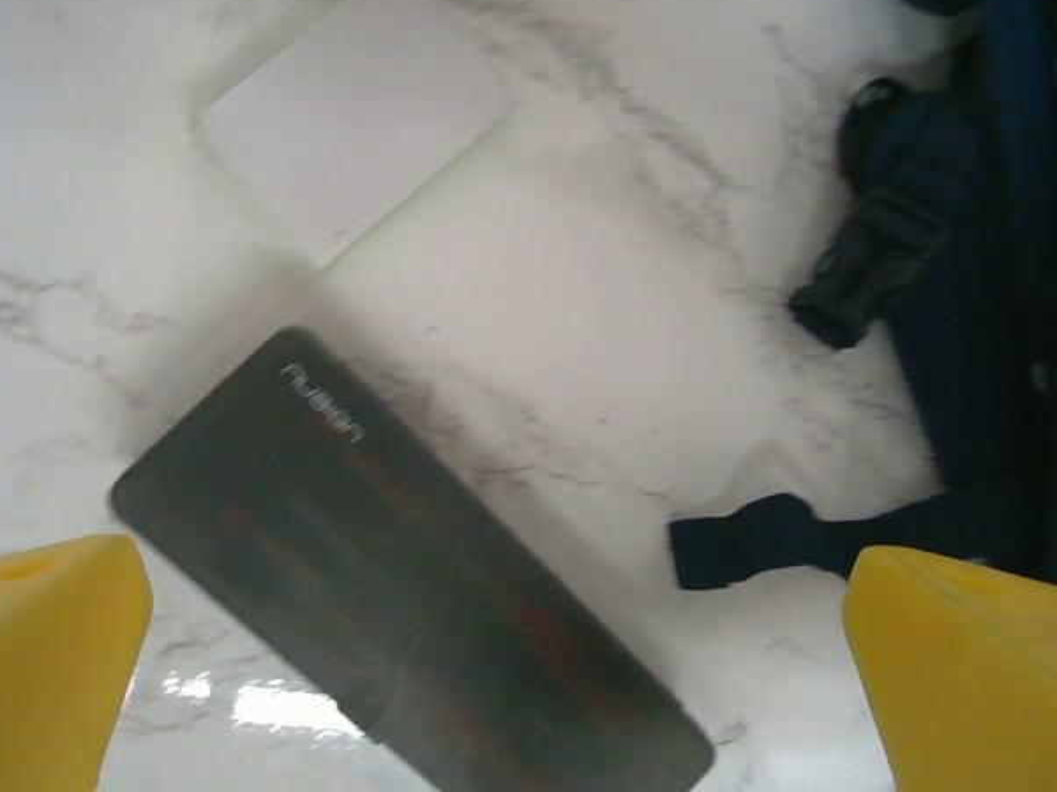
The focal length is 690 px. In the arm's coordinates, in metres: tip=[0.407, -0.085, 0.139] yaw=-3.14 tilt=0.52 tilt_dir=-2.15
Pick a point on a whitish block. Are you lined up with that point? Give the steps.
Whitish block: at (355, 113)
Spot straight below the gripper: (388, 484)
Gap right in the image: about -0.007 m
Gap up in the image: about 0.104 m
Image right, in the arm's axes = (cos(yaw), sin(yaw)) = (cos(-3.14), sin(-3.14)) = (-1.000, -0.002)
Image up, in the arm's axes = (-sin(yaw), cos(yaw)) = (0.002, -1.000)
Move = gap right * image right + gap up * image up = -0.007 * (-1.000, -0.002) + 0.104 * (0.002, -1.000) = (0.007, -0.104) m
Target = tip + move = (0.407, -0.085) + (0.007, -0.104) = (0.414, -0.189) m
Distance to move = sqrt(0.007^2 + (-0.104)^2) = 0.104 m
Lined up (within 0.02 m)? 0.104 >= 0.02, so no
